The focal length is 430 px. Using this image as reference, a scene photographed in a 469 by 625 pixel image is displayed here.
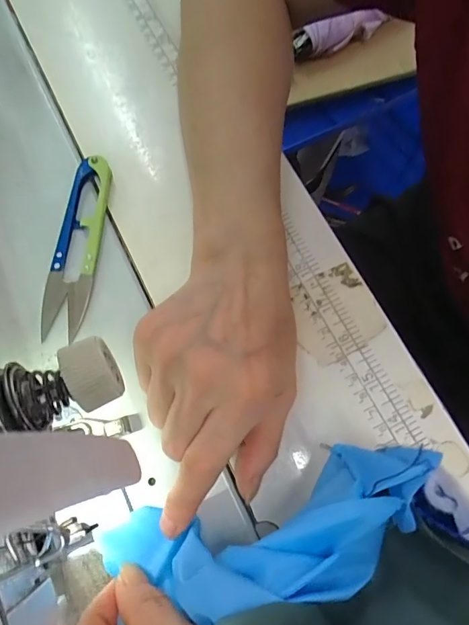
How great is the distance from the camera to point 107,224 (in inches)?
10.55

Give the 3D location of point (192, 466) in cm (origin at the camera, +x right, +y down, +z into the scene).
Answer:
(-1.9, 6.8, 19.1)

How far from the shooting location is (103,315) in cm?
24.8

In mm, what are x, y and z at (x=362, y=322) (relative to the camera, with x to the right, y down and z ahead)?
(75, 6, 250)

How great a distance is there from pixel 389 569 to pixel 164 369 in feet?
0.43

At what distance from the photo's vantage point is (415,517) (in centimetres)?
15.0

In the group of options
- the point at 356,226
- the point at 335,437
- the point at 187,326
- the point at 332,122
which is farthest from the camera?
the point at 332,122

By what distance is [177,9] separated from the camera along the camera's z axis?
431 mm

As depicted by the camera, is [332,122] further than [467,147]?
Yes

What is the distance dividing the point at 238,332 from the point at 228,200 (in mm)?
80

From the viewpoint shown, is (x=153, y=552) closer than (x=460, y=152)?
Yes

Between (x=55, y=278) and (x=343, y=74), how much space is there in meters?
0.56

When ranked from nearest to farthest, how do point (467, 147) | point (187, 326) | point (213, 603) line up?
1. point (213, 603)
2. point (187, 326)
3. point (467, 147)

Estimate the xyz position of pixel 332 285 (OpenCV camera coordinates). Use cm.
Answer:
(5.9, -1.6, 25.8)

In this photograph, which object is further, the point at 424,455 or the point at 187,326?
the point at 187,326

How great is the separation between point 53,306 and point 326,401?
0.544 feet

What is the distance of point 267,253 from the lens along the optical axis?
226mm

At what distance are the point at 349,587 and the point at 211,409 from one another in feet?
0.29

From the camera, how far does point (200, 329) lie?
0.645 ft

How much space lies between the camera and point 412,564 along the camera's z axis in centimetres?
18.4

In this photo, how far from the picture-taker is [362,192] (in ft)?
3.61

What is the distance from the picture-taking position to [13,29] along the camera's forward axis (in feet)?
1.05

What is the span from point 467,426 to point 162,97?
373 millimetres
